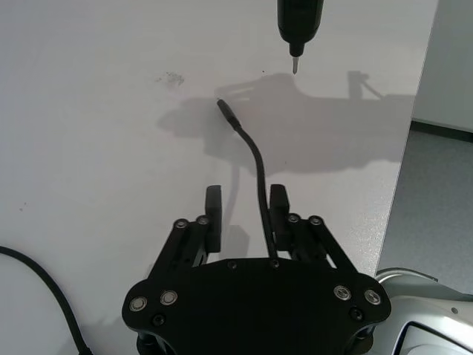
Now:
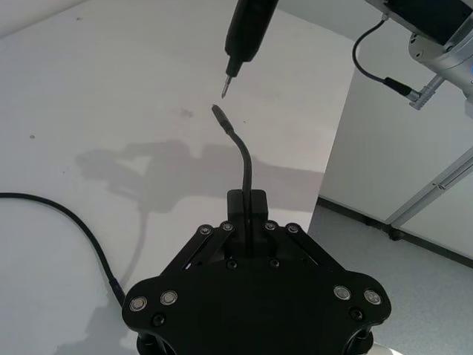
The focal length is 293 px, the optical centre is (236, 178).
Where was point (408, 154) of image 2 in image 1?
out of view
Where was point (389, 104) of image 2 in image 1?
out of view
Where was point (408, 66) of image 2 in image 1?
out of view
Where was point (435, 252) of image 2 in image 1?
out of view
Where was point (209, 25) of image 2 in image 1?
out of view
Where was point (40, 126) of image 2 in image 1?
out of view
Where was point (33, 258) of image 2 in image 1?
out of view
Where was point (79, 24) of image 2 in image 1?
out of view
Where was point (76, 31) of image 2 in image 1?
out of view
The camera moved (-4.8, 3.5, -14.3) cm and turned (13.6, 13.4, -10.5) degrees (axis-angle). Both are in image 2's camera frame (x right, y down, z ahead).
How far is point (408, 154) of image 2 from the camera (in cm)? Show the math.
Same point in image 1: out of view, so can't triangulate
Estimated depth ≈ 88.8 cm
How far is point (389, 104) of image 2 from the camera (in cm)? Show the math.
Same point in image 1: out of view, so can't triangulate
Estimated depth ≈ 80.2 cm
